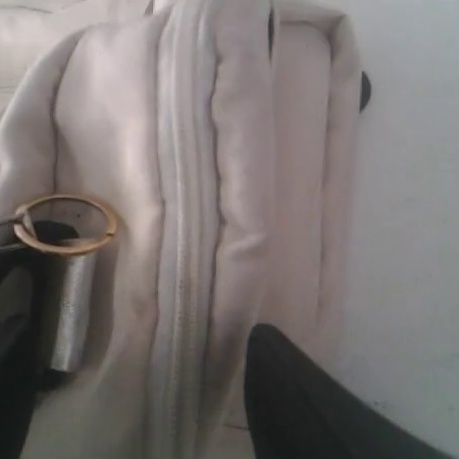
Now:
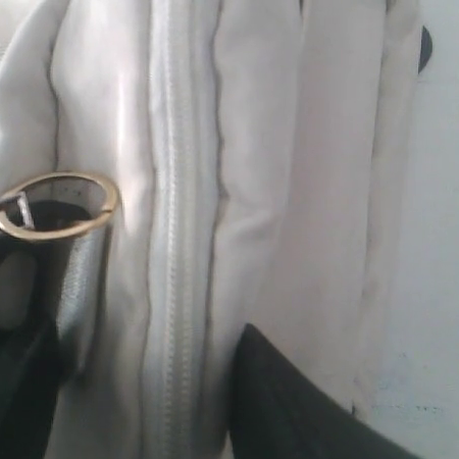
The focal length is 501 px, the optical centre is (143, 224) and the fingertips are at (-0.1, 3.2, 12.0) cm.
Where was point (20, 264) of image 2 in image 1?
[22, 278]
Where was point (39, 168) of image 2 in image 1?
[37, 193]
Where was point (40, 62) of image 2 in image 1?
[45, 103]
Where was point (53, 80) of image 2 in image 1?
[56, 117]
